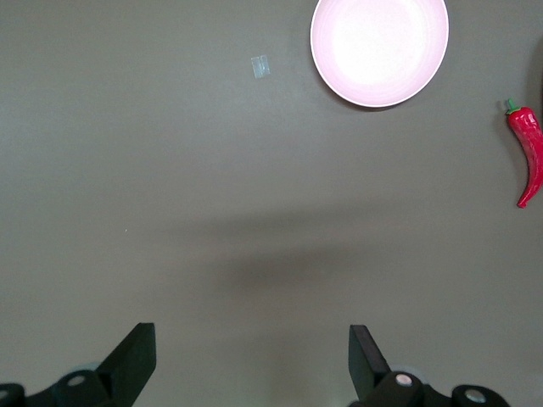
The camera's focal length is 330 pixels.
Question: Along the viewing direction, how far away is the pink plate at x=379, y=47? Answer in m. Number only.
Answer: 0.486

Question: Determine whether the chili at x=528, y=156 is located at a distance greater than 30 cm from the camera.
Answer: Yes

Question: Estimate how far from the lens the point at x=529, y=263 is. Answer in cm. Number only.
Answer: 55.5

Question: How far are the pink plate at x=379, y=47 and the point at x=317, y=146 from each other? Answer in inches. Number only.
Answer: 6.7

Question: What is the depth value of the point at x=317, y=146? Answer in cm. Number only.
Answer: 52.3

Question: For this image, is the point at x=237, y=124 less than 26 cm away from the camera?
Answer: No

